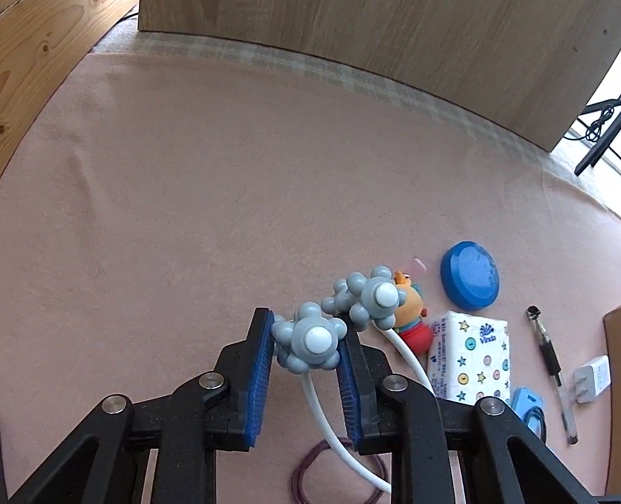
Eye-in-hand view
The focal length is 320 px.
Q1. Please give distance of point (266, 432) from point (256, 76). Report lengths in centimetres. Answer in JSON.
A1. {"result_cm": 25.7}

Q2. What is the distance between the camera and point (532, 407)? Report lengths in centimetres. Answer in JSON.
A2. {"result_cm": 18.0}

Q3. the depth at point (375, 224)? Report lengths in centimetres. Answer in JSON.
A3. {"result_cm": 21.3}

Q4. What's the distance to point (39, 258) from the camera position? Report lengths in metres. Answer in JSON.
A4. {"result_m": 0.137}

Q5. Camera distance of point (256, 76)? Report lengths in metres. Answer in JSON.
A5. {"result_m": 0.241}

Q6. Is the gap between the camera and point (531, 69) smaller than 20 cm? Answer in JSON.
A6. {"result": false}

